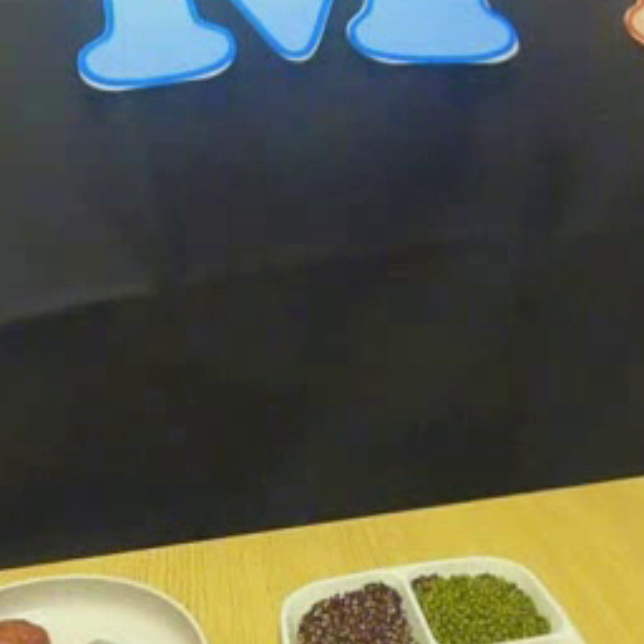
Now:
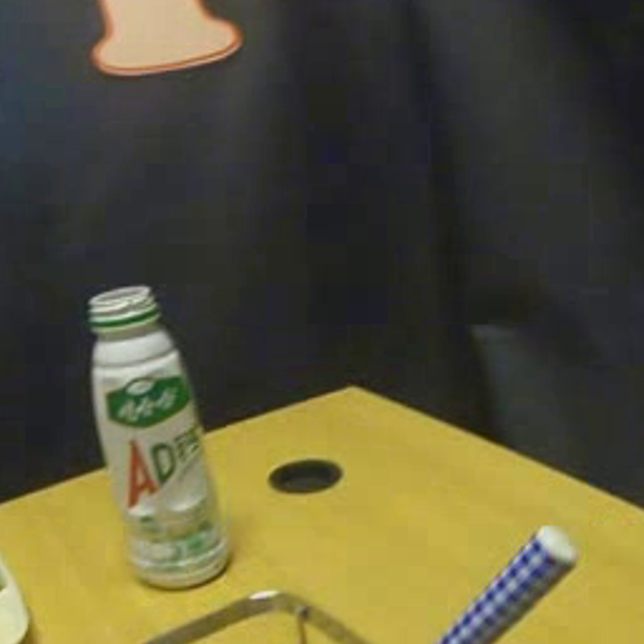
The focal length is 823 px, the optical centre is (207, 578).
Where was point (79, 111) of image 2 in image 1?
[607, 77]
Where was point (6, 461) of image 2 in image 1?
[484, 447]
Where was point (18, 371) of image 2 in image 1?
[513, 348]
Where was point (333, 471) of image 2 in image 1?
out of view
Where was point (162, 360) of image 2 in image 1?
out of view
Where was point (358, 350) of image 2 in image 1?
out of view
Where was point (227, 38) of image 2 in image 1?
out of view
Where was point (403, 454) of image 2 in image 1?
out of view
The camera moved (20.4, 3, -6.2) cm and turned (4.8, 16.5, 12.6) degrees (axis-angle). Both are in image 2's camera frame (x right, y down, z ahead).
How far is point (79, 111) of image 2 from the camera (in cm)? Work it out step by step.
Same point in image 1: (607, 77)
Lens distortion: too large to triangulate
Depth by eye ≈ 67.9 cm
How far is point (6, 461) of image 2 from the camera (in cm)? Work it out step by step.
Same point in image 1: (484, 447)
Lens distortion: too large to triangulate
Depth by eye ≈ 78.9 cm
